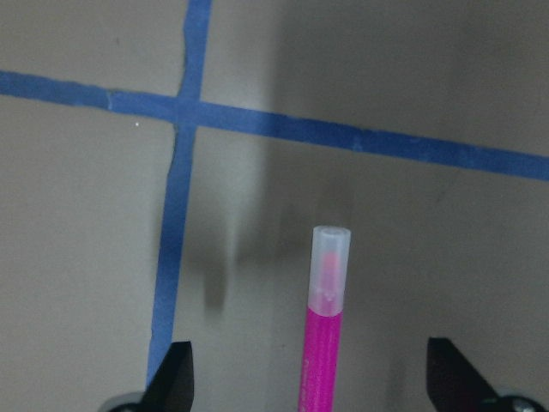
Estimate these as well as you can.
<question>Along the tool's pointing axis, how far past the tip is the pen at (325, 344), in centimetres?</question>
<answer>2.0</answer>
